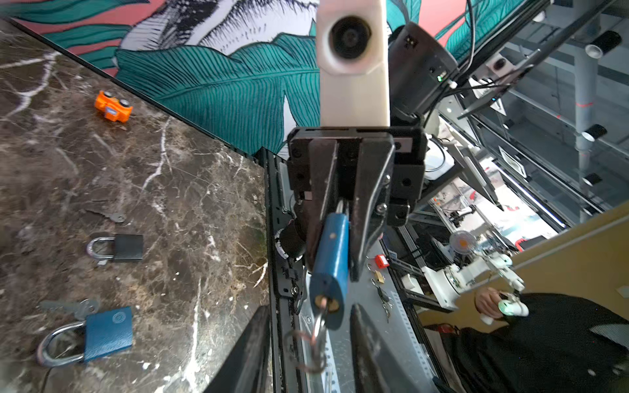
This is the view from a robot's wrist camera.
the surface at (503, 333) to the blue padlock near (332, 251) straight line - 105.5 cm.
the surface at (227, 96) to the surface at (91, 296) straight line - 45.0 cm.
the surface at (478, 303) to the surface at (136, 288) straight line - 95.4 cm.
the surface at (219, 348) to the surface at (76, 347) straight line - 13.8 cm.
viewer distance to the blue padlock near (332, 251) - 9.5 cm.
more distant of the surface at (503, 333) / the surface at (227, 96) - The surface at (503, 333).
